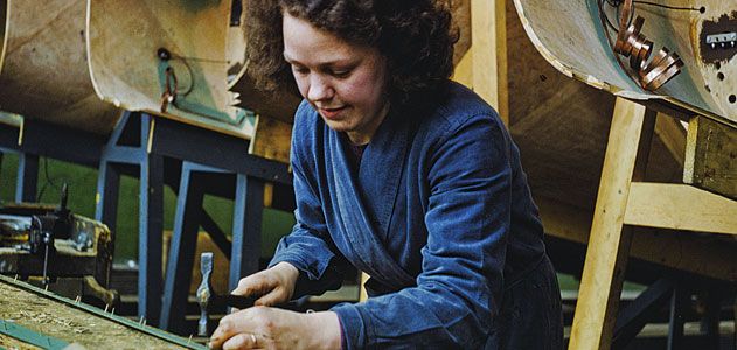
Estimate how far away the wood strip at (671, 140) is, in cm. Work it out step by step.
Endpoints: (658, 112), (680, 166)
True size: about 17.5 cm
Apparent size = sqrt((680 - 658)^2 + (166 - 112)^2) = 58 px
Focal length: about 1070 px
Distance from the camera = focal length * true size / apparent size = 1070 * 17.5 / 58 = 322.8 cm
